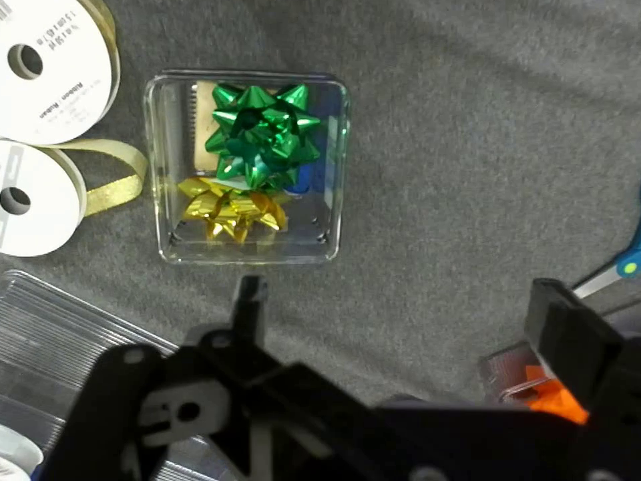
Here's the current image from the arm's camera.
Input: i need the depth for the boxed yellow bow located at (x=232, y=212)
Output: It's roughly 10.8 inches from the lens.
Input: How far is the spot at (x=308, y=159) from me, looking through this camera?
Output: 11.0 inches.
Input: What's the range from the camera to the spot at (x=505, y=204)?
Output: Maybe 15.6 inches.
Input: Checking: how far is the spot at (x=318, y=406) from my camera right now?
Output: Depth: 3.4 inches.
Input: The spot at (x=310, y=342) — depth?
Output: It's 16.9 inches away.
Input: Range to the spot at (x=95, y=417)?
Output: 3.4 inches.
